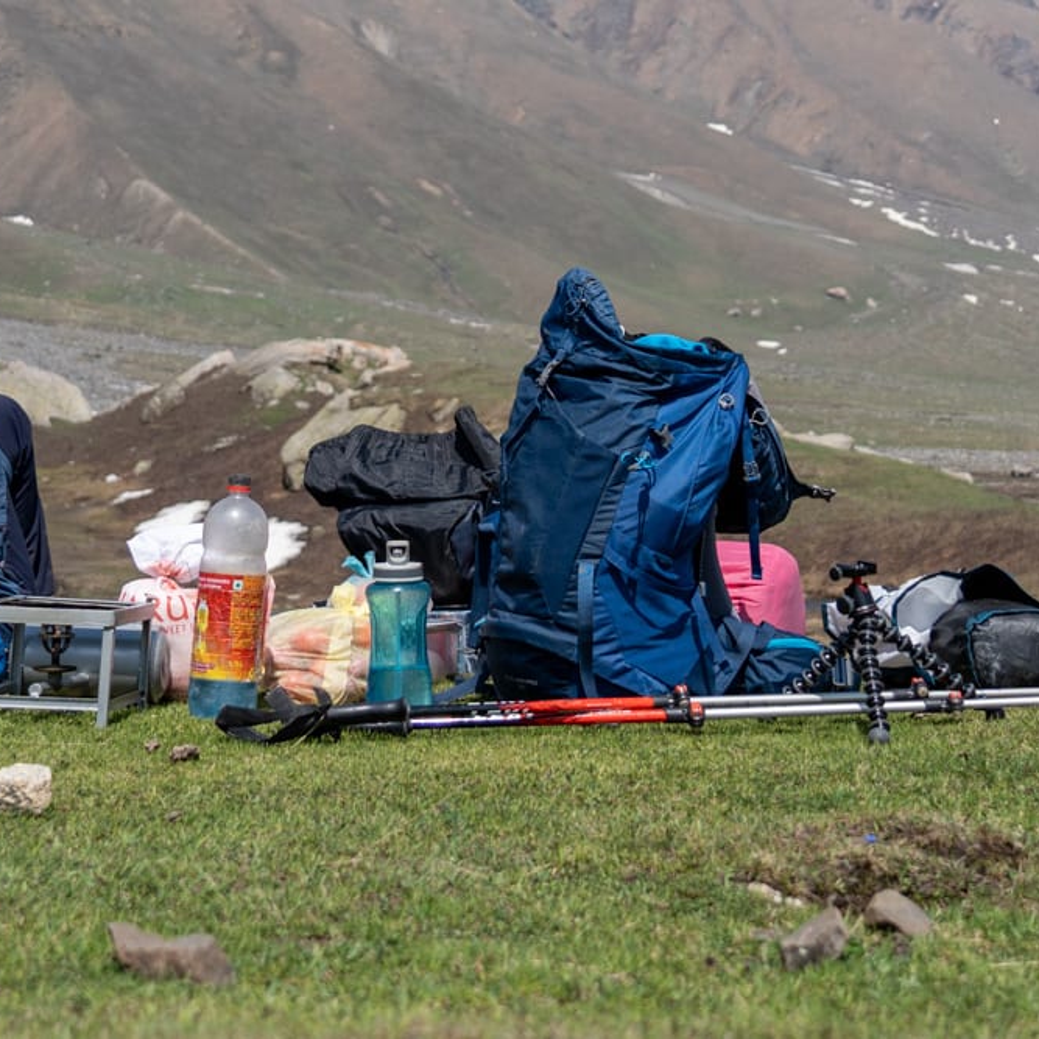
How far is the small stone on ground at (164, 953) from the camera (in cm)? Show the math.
Edge pixels: (110, 946), (232, 965)
True size ≈ 31.1 cm
Size in the image = √((232 - 110)² + (965 - 946)²) = 123 px
Focal length ≈ 2140 px
Depth = focal length × true size / size in the image = 2140 × 31.1 / 123 = 541.1 cm
